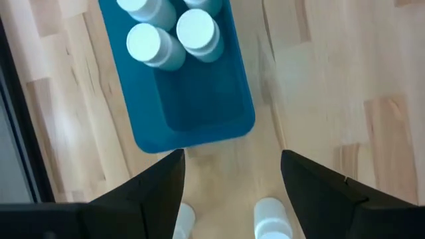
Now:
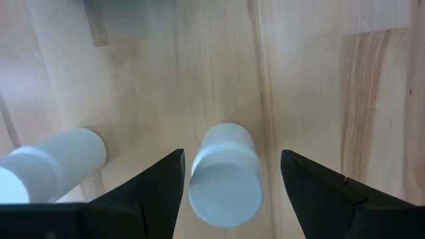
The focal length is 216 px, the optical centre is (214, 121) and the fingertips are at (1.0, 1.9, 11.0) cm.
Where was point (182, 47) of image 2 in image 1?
[240, 157]
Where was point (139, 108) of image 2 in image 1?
[215, 190]
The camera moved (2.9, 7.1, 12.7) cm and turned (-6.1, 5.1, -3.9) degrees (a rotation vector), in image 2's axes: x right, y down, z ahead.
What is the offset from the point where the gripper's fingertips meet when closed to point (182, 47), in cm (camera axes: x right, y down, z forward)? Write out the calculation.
In image 1: (240, 157)
Lens distortion: small
Corrected for the turn = (240, 157) rotated by (6.1, -5.1, 3.9) degrees = (219, 135)
Parallax in y = 135 - 47 = 88 px
Pixels from centre = 135 - 121 = 14 px
Depth = (focal length * move down - pixels from centre * move ahead) / parallax = (216 * 7.1 - 14 * 12.7) / 88 = (1533.6 - 177.8) / 88 = 1355.8 / 88 = 15.4 cm
Right of the camera = (x - centre x) * depth / focal length = (182 - 214) * 15.4 / 216 = -2.3 cm
Down from the camera = (y - centre y) * depth / focal length = (47 - 121) * 15.4 / 216 = -5.3 cm
From the fingertips = (right, down, depth) - fingertips = (-2.3, -5.3, 15.4) - (1.0, 1.9, 11.0) = (-3.3, -7.2, 4.4) cm
Between the fingers? no
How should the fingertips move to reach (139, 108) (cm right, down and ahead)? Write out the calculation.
In image 1: (215, 190)
Lens distortion: small
Corrected for the turn = (215, 190) rotated by (6.1, -5.1, 3.9) degrees = (192, 165)
Parallax in y = 165 - 108 = 57 px
Pixels from centre = 165 - 121 = 44 px
Depth = (focal length * move down - pixels from centre * move ahead) / parallax = (216 * 7.1 - 44 * 12.7) / 57 = (1533.6 - 558.8) / 57 = 974.8 / 57 = 17.1 cm
Right of the camera = (x - centre x) * depth / focal length = (139 - 214) * 17.1 / 216 = -5.9 cm
Down from the camera = (y - centre y) * depth / focal length = (108 - 121) * 17.1 / 216 = -1.0 cm
From the fingertips = (right, down, depth) - fingertips = (-5.9, -1.0, 17.1) - (1.0, 1.9, 11.0) = (-6.9, -2.9, 6.1) cm
Between the fingers? no
